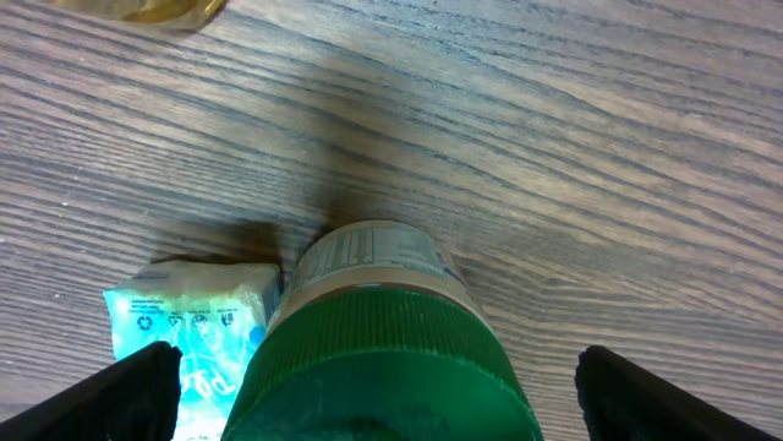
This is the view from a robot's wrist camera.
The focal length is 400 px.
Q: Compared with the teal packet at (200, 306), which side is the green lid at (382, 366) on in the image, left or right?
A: right
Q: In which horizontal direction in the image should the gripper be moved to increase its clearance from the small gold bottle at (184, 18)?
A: right
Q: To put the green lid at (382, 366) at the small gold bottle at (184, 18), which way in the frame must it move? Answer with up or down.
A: up
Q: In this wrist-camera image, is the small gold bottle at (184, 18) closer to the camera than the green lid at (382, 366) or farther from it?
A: farther
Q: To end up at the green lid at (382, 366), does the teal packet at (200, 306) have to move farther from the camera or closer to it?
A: closer
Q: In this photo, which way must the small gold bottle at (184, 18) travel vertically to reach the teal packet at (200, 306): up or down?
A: down
